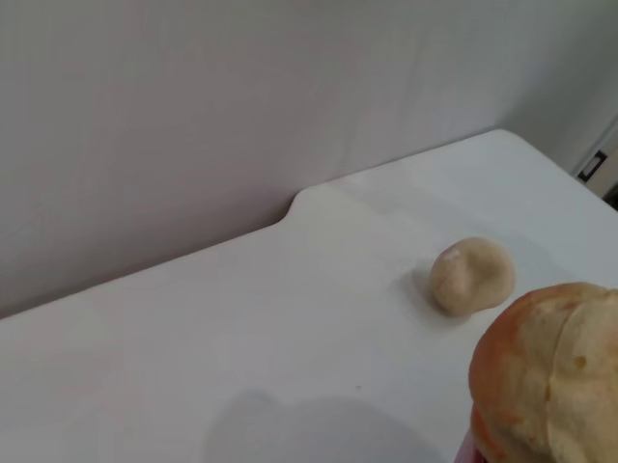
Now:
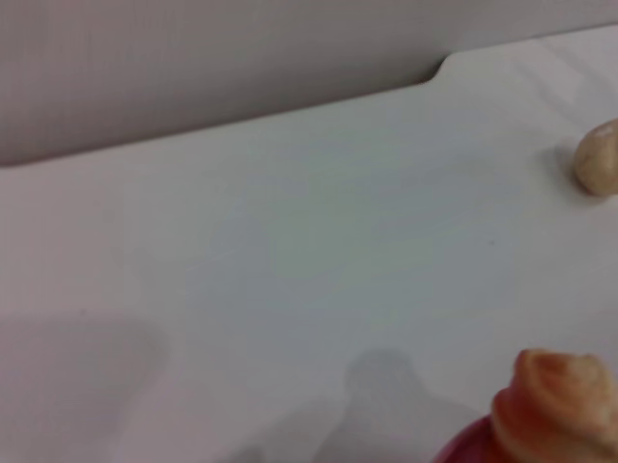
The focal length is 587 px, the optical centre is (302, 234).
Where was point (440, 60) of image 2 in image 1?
[292, 196]
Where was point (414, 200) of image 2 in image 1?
[271, 352]
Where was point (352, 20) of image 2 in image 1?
[186, 175]
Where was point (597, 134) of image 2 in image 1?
[446, 257]
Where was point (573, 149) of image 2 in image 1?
[428, 270]
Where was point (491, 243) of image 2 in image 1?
[357, 387]
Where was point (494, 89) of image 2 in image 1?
[347, 219]
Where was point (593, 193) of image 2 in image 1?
[453, 314]
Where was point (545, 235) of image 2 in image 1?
[411, 368]
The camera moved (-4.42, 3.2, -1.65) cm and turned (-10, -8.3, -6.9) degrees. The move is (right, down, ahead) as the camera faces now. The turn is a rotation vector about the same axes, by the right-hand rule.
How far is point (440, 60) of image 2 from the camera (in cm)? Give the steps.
In image 1: (292, 196)
Lens distortion: small
With the camera's turn undone = (292, 196) rotated by (10, 8.3, 6.9) degrees = (390, 94)
Disparity in x = 390 − 440 = -50 px
Pixels from centre = 390 − 302 = 88 px
Depth = (focal length × move right − pixels from centre × move ahead) / disparity = (587 × (-4.42) − 88 × (-1.65)) / (-50) = (-2594.54 − (-145.2)) / (-50) = -2449.34 / (-50) = 49.0 cm
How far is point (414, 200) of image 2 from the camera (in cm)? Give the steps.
In image 1: (271, 352)
Lens distortion: small
With the camera's turn undone = (271, 352) rotated by (10, 8.3, 6.9) degrees = (348, 249)
Disparity in x = 348 − 414 = -66 px
Pixels from centre = 348 − 302 = 46 px
Depth = (focal length × move right − pixels from centre × move ahead) / disparity = (587 × (-4.42) − 46 × (-1.65)) / (-66) = (-2594.54 − (-75.9)) / (-66) = -2518.64 / (-66) = 38.2 cm
